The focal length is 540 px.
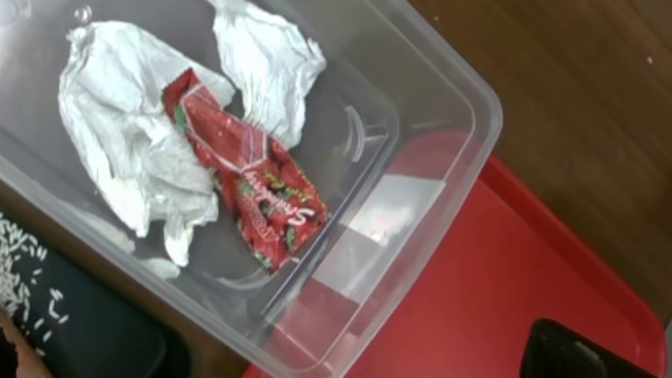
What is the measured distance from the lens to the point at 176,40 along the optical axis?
32.6 cm

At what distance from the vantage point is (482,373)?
0.42 m

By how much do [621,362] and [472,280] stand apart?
340mm

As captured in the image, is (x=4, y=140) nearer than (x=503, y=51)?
Yes

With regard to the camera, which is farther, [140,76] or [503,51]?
[503,51]

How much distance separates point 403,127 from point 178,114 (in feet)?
0.52

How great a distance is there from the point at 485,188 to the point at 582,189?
0.10 meters

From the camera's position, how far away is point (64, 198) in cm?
29.4

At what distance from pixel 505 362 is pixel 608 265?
0.422ft

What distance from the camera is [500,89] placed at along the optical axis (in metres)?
0.43

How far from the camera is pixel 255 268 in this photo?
34.3 centimetres

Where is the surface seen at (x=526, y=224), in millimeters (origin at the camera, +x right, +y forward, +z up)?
(144, 433, -26)

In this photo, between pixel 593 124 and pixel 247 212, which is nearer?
pixel 247 212

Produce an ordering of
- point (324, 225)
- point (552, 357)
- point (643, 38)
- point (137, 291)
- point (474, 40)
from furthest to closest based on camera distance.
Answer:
1. point (643, 38)
2. point (474, 40)
3. point (324, 225)
4. point (137, 291)
5. point (552, 357)

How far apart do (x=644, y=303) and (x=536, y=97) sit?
0.19m

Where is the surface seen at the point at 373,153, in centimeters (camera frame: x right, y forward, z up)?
(2.5, 37.8, 2.5)

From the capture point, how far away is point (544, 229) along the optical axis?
0.43 metres

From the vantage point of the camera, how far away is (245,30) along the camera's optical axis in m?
0.32

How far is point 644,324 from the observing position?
0.47m

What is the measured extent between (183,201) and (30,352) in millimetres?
119

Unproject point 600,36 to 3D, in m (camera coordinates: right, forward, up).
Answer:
(0.221, 0.474, 0.129)

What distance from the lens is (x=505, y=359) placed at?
0.43m

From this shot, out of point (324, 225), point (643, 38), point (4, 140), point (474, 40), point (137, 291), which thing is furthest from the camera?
point (643, 38)
